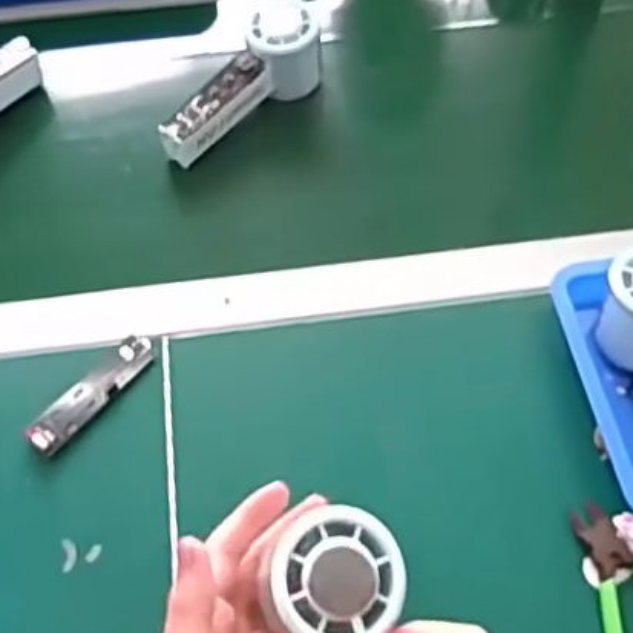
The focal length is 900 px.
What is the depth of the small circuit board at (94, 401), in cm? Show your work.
Edge pixels: (32, 448), (151, 340)
Real span ~ 9.8 cm
Span in the image = sqrt((151 - 32)**2 + (448 - 340)**2) = 161 px
Depth = focal length * real span / span in the image = 900 * 9.8 / 161 = 54.8 cm
